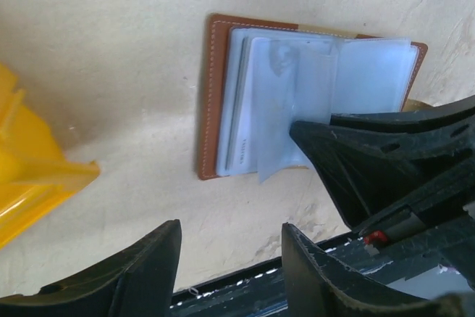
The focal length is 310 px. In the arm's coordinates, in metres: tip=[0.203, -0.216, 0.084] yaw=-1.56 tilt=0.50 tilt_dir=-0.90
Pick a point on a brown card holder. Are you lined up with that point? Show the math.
Brown card holder: at (221, 22)
Spot straight below the gripper: (187, 156)
Error right in the picture: about 0.025 m
Error up in the picture: about 0.082 m
Picture right, in the arm's axes = (cos(yaw), sin(yaw)) = (cos(-1.56), sin(-1.56)) = (0.011, -1.000)
Picture up, in the arm's axes = (-sin(yaw), cos(yaw)) = (1.000, 0.011)
Move = error right * picture right + error up * picture up = 0.025 * (0.011, -1.000) + 0.082 * (1.000, 0.011) = (0.082, -0.024) m
Goal = tip + move = (0.203, -0.216) + (0.082, -0.024) = (0.285, -0.240) m
Length of the move = sqrt(0.082^2 + (-0.024)^2) = 0.085 m
Lined up (within 0.02 m)? 0.085 >= 0.02, so no
